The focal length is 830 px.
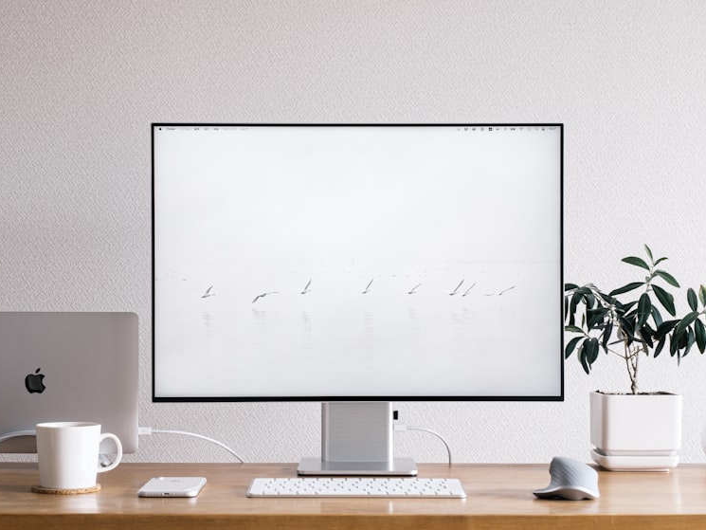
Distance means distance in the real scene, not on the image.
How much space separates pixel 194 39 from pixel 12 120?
0.48 metres

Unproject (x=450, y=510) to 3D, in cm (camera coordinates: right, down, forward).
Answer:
(13, 34, 114)

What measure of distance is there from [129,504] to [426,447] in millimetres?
983

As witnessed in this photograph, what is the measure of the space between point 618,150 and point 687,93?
225 millimetres

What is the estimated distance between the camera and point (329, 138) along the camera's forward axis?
1.49 meters

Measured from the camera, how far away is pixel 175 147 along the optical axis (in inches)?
58.3

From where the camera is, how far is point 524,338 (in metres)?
1.49

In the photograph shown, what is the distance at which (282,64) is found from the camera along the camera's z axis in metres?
2.01

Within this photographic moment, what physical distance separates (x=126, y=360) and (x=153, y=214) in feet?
0.87

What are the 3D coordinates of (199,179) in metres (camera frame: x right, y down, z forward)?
(-0.28, -0.15, 1.48)

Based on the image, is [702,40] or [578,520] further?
[702,40]

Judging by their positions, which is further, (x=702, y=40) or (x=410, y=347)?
(x=702, y=40)

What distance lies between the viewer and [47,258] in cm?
200

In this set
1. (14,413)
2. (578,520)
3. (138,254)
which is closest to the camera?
(578,520)

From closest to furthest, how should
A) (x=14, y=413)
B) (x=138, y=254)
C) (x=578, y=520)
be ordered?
(x=578, y=520) < (x=14, y=413) < (x=138, y=254)

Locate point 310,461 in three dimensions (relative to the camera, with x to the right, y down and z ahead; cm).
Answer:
(-8, 36, 153)

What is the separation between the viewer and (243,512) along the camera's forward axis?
114cm

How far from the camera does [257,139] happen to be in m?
1.49

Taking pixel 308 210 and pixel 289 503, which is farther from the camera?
pixel 308 210

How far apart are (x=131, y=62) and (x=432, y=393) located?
1.12 metres

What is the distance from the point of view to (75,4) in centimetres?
202

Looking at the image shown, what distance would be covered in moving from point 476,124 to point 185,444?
3.53 feet

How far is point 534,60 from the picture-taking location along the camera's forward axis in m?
2.02
